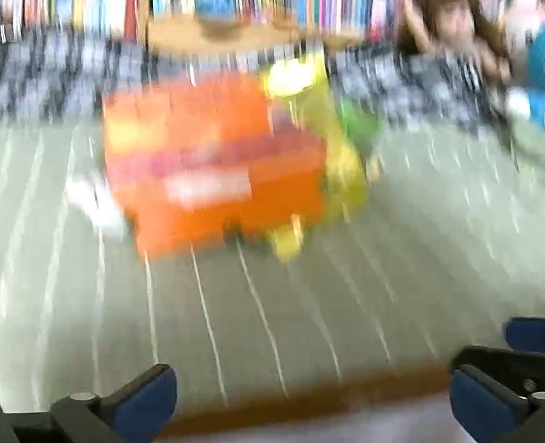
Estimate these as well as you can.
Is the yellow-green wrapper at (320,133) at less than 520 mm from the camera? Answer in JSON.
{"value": true}
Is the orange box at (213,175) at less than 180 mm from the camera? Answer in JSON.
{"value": false}
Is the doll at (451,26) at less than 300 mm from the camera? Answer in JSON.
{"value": false}
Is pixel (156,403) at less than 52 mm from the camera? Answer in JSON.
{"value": false}
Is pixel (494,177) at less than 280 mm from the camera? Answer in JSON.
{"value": false}
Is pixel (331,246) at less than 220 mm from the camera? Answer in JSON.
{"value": false}
